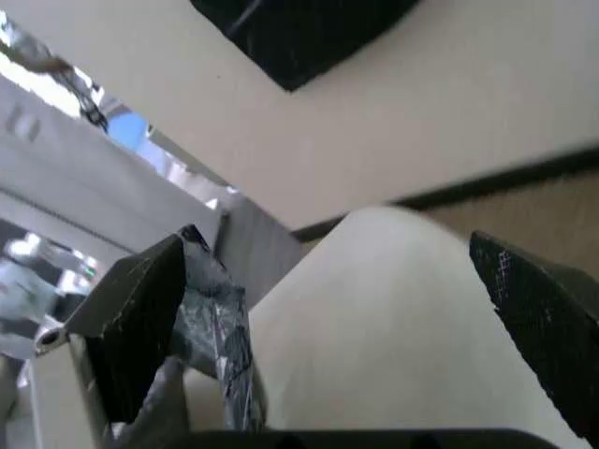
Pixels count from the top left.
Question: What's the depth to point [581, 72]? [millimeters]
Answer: 394 millimeters

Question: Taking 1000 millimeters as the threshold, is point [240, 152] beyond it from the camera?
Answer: No

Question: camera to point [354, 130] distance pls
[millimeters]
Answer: 576 millimeters

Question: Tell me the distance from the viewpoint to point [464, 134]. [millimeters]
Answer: 521 millimeters

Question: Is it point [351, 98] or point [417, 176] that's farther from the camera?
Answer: Point [417, 176]

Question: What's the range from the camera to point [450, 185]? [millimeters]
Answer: 632 millimeters

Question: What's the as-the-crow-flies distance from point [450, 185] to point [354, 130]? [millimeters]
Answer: 231 millimeters

